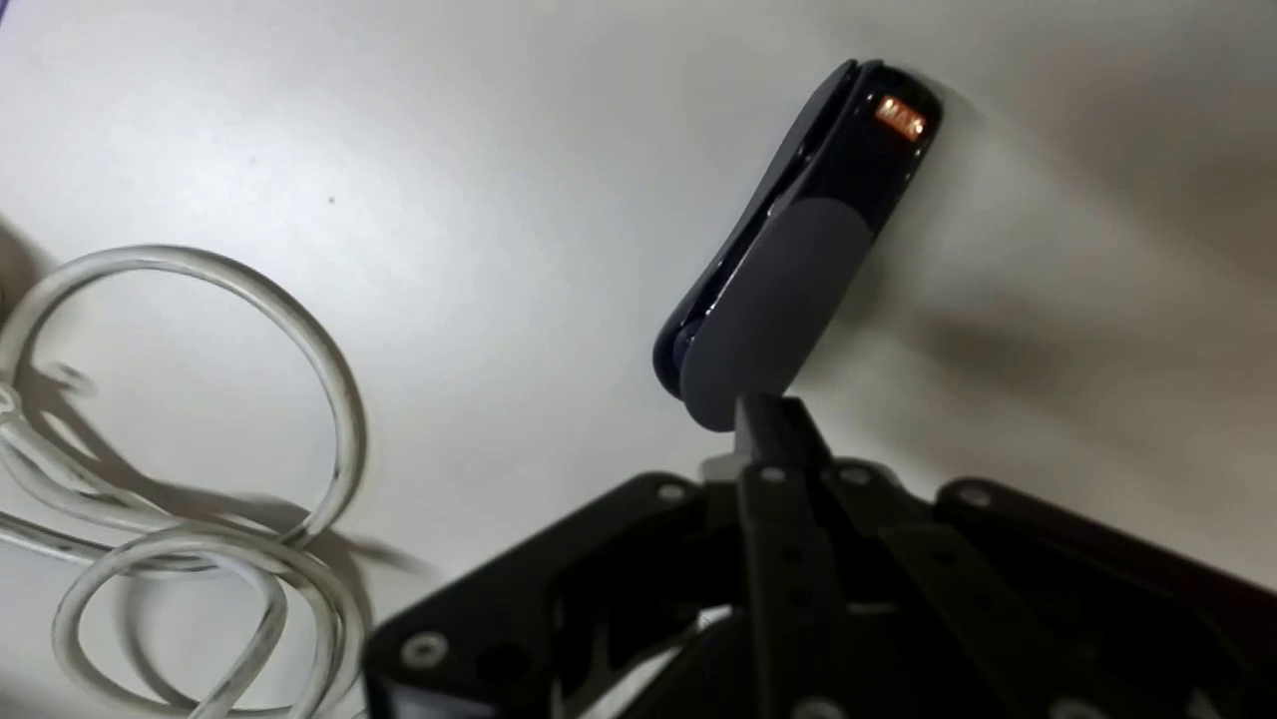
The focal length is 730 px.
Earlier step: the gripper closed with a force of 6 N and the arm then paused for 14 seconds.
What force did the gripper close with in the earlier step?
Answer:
The gripper closed with a force of 6 N.
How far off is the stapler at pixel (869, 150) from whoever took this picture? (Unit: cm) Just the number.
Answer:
22.1
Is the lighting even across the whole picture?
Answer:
No, the upper left is brighter, while the right side is dimmer with soft shadows.
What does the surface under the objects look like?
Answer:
It is a plain, smooth, whitish surface.
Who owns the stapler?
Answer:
The photo doesn't show who owns the stapler, so I can't tell.
